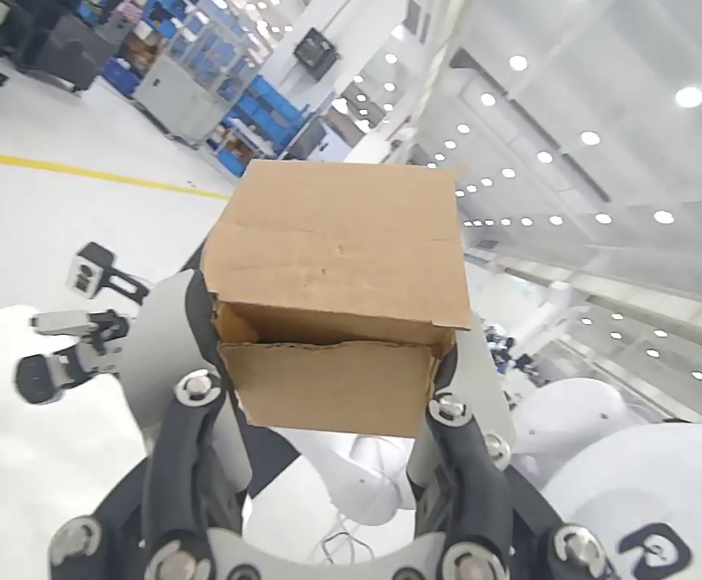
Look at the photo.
Query: What's the depth to the spot at pixel x=325, y=472?
Result: 20.9 inches
Query: Estimate, in the real 3D scene, the distance from the spot at pixel x=430, y=33 to the spot at pixel x=325, y=472.
Result: 322.0 inches
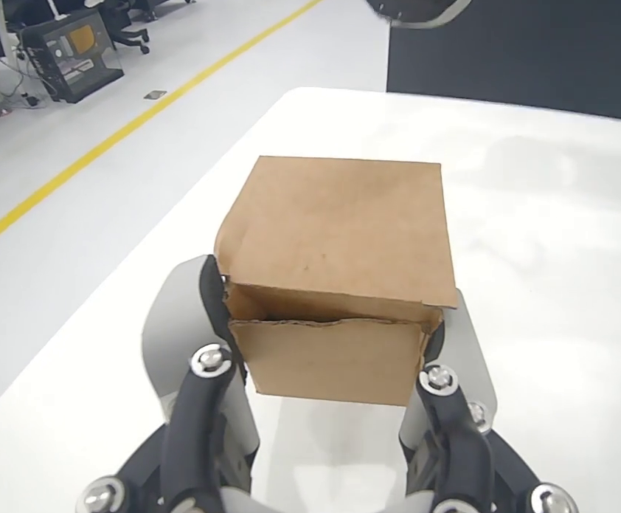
Query: What's the depth to the spot at pixel x=117, y=204?
Result: 63.1 inches
Query: Estimate, in the real 3D scene, the distance from the spot at pixel x=262, y=55 to the spot at pixel x=389, y=185.
Result: 120.0 inches
